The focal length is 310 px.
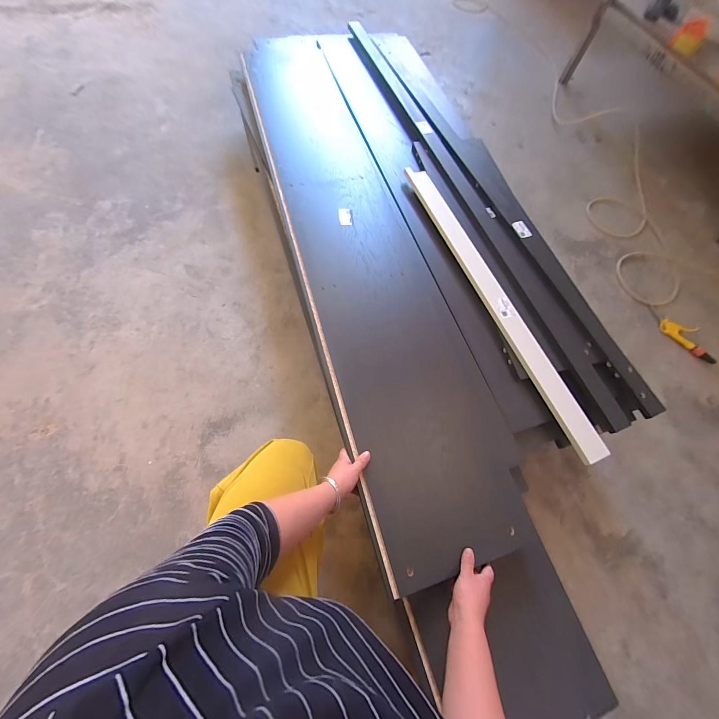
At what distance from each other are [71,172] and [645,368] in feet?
6.92

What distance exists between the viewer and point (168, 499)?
0.78m

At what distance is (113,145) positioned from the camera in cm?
113.8

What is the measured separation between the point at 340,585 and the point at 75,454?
752mm

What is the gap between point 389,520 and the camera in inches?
24.49

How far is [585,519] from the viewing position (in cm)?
84.2

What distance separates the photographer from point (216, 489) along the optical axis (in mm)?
599

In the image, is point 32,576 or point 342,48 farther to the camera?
point 342,48

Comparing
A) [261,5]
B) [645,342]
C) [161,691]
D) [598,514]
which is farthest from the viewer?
[261,5]

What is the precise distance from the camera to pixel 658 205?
129.5 centimetres

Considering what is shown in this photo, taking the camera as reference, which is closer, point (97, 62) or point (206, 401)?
point (206, 401)

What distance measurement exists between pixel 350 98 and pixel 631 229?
1150mm

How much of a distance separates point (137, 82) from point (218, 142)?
0.51 metres

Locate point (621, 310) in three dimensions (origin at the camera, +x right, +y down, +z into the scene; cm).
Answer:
(93.6, -17.5, 110.7)

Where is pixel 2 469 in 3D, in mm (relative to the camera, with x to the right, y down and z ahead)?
(-892, 274, 773)

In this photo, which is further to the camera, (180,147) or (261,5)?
(261,5)

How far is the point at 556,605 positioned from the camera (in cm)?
62.1

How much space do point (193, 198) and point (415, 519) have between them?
124.2 centimetres

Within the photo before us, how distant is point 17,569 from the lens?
2.301 feet

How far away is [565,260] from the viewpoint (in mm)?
1137

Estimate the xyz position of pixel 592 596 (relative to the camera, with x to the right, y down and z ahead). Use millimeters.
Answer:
(585, 595, 778)

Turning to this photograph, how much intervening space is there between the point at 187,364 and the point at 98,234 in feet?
1.83

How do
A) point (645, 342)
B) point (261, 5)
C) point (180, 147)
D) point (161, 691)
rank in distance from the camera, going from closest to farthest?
point (161, 691), point (645, 342), point (180, 147), point (261, 5)
